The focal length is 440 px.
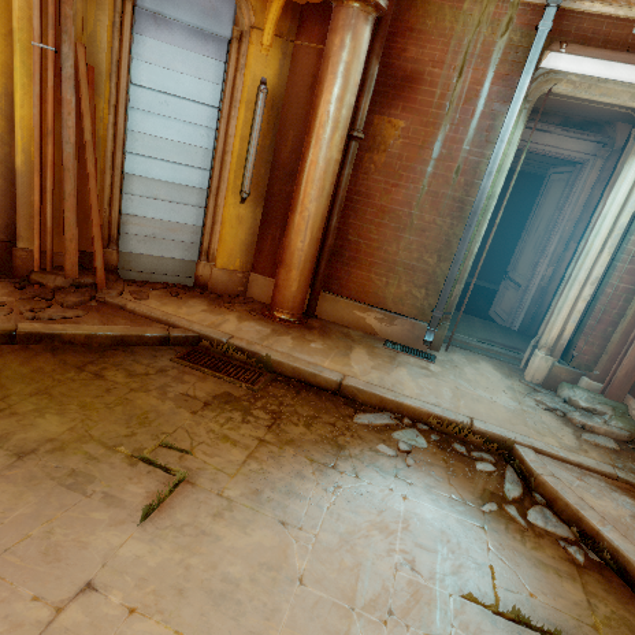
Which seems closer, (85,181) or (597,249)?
(85,181)

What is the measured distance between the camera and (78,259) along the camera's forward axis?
5868 mm

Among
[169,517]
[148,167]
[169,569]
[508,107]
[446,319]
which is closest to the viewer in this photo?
[169,569]

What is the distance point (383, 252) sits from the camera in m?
6.62

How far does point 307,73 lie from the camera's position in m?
6.29

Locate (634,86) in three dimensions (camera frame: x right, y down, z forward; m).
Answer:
(3.77, -2.72, 5.70)

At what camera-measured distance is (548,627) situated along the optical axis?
273cm

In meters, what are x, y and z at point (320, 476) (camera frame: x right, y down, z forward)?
(0.02, 1.37, 3.64)

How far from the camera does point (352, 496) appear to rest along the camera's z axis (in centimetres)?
351

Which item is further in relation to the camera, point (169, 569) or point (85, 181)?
point (85, 181)

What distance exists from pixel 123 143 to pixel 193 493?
493cm

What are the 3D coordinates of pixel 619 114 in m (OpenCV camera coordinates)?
(4.53, -3.03, 7.15)

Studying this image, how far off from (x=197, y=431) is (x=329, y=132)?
4.06 metres

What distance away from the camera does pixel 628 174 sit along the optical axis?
5.92 meters

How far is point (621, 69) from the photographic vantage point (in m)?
5.40

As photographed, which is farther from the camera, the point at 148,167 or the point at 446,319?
the point at 446,319

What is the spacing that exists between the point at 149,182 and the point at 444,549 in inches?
231

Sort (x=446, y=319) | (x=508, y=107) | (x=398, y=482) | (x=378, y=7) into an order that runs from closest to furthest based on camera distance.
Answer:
(x=398, y=482) < (x=378, y=7) < (x=508, y=107) < (x=446, y=319)

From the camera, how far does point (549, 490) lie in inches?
161

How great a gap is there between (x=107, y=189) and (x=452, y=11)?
4.92 meters

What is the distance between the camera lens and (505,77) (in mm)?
5763

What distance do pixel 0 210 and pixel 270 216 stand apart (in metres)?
3.59

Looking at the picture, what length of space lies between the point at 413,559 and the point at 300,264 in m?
4.16
